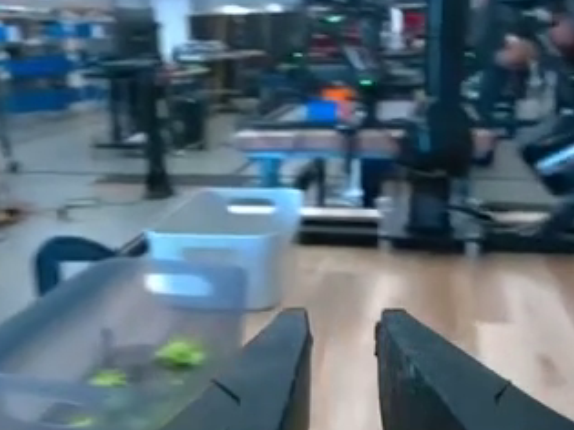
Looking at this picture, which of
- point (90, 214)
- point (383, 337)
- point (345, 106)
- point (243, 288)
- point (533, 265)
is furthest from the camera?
point (90, 214)

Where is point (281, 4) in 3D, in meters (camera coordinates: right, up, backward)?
(-0.042, 1.668, -4.745)

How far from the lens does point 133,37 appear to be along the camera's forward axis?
4893 mm

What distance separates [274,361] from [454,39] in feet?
2.163

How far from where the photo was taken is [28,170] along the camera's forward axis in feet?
16.792

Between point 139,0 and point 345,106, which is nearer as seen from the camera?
point 345,106

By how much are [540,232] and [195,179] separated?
403.0 cm

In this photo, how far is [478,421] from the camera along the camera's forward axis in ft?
0.211

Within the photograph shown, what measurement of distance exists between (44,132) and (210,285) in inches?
202.34

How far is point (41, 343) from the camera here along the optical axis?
44.1cm

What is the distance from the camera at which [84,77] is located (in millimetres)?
4993

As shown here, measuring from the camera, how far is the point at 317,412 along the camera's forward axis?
42.6 cm

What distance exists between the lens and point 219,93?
4.939 m

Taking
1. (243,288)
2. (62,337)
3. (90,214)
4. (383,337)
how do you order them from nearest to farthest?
1. (383,337)
2. (62,337)
3. (243,288)
4. (90,214)

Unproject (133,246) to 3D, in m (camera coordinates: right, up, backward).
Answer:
(-0.192, -0.041, -0.745)

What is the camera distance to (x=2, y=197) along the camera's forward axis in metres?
4.513

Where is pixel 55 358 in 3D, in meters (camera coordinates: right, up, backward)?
(-0.181, -0.112, -0.458)

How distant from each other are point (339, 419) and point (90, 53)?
16.548 feet

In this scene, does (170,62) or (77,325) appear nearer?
(77,325)

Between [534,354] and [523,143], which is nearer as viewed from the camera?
[523,143]

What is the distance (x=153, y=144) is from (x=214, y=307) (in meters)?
4.221

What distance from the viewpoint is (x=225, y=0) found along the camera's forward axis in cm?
477.5

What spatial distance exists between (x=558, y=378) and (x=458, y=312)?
13.2 centimetres
